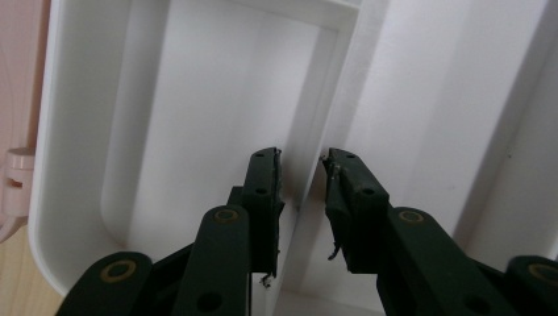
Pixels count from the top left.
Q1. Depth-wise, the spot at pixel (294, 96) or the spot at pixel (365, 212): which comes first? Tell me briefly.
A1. I'd say the spot at pixel (365, 212).

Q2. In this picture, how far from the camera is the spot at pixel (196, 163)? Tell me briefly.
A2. Maybe 162 millimetres.

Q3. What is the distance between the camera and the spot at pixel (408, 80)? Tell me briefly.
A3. That's 161 millimetres.

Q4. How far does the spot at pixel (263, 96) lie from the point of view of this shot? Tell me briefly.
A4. Looks like 162 millimetres.

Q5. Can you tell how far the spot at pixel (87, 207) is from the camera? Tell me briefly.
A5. Somewhere near 154 millimetres.

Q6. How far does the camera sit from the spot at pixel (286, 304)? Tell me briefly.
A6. The spot at pixel (286, 304) sits about 161 millimetres away.

